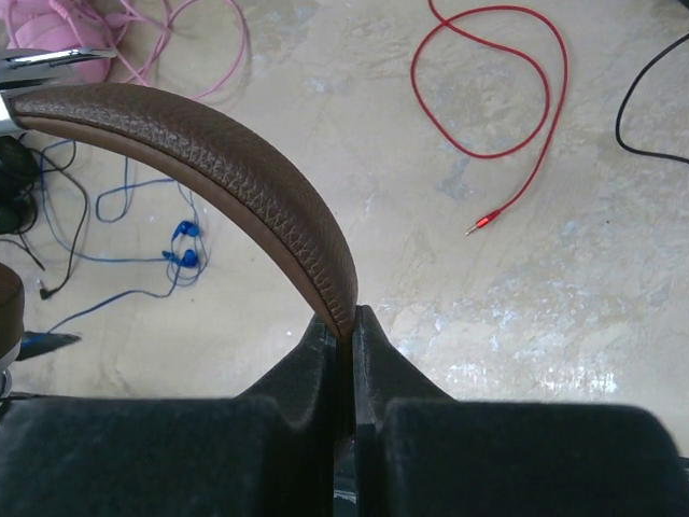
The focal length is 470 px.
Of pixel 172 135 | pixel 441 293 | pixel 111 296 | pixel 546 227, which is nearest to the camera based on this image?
pixel 172 135

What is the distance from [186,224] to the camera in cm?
53.3

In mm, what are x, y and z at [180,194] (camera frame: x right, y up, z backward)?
(-187, 73, -534)

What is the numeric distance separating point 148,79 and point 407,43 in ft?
0.975

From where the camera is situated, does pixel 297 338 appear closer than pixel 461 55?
No

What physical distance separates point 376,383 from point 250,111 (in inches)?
18.46

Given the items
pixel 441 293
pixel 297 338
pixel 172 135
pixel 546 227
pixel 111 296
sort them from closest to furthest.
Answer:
pixel 172 135 < pixel 546 227 < pixel 441 293 < pixel 297 338 < pixel 111 296

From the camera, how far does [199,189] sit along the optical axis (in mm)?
105

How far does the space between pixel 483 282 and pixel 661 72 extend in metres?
0.234

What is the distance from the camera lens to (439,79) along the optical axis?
0.447 meters

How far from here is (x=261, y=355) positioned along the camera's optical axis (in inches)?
20.37

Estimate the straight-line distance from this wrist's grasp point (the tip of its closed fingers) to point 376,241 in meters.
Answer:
0.328

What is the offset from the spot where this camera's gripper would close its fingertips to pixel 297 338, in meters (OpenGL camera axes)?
(-0.051, -0.069, -0.355)

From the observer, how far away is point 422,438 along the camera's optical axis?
0.108 ft

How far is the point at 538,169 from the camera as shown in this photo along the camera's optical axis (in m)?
0.428

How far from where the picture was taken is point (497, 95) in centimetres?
43.4

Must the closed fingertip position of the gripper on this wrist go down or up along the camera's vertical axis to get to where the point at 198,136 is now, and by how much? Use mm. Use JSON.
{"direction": "up", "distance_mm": 44}

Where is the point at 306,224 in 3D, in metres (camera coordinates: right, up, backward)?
(-0.009, 0.008, -0.110)

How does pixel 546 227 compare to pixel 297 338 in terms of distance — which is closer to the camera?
pixel 546 227

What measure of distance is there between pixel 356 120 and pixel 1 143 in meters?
0.414

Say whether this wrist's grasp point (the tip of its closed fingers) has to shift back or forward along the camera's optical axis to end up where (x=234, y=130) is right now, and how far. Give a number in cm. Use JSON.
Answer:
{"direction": "back", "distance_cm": 4.1}

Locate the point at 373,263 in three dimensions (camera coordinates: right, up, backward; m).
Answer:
(0.029, -0.005, -0.476)

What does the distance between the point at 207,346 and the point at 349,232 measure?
8.41 inches

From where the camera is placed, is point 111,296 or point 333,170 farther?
point 111,296

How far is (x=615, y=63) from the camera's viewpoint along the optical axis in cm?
40.5

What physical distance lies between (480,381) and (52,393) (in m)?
0.539

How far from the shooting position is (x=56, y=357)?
1.967 feet
